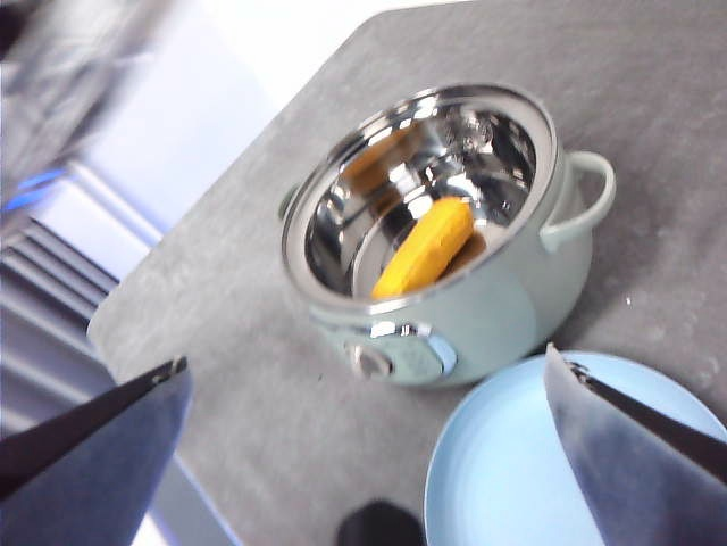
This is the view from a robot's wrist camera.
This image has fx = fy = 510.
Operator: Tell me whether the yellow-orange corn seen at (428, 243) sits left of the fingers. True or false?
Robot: false
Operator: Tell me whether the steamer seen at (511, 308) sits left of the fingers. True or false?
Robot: false
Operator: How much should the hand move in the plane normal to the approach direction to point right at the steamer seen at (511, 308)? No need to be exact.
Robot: right by 10cm / down by 8cm
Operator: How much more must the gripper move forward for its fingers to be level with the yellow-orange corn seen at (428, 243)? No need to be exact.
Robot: 29cm
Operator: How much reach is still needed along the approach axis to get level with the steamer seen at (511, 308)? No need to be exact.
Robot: 21cm
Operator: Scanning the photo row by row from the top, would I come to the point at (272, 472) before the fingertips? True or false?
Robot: false
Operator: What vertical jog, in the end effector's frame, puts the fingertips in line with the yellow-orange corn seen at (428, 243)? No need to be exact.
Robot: down by 6cm
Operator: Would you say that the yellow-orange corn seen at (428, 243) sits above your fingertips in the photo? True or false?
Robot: true
